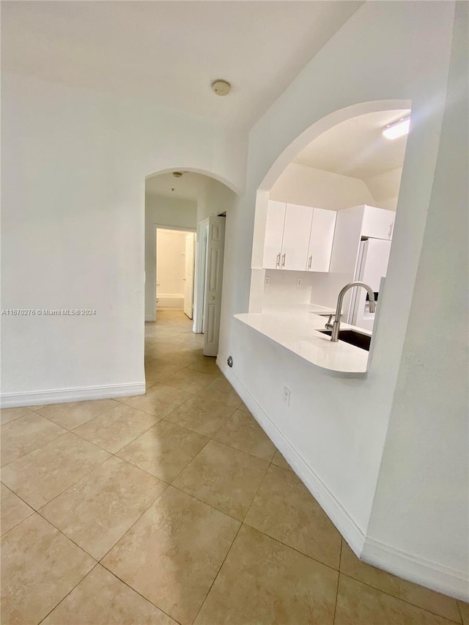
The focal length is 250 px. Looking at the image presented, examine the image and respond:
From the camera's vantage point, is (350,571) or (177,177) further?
(177,177)

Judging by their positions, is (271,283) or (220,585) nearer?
(220,585)

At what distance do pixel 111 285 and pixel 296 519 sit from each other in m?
2.40

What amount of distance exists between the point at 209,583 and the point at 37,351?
2307mm

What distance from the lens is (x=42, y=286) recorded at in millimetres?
2291

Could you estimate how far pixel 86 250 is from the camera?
2361 mm

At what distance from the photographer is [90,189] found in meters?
2.29

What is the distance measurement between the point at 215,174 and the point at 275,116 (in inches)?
30.1

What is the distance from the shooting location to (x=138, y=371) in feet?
9.00

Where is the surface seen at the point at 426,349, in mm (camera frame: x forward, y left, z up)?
(1071, -824, -157)

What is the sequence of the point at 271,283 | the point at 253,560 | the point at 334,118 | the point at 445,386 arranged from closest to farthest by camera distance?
the point at 445,386 → the point at 253,560 → the point at 334,118 → the point at 271,283

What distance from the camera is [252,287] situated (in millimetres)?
2600

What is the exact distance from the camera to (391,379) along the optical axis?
1157 mm

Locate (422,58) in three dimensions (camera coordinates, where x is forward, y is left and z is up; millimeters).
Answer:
(1041, -782, 1058)

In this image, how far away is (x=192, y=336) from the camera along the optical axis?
5.13 m

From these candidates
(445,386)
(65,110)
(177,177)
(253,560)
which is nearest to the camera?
(445,386)

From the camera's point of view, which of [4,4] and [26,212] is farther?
[26,212]

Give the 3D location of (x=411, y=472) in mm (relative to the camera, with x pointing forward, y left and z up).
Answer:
(1158, -819, -743)

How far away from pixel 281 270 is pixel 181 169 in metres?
1.58

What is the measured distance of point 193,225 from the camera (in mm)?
5984

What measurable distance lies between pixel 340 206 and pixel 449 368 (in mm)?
2848

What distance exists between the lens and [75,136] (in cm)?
219

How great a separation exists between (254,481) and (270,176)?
248cm
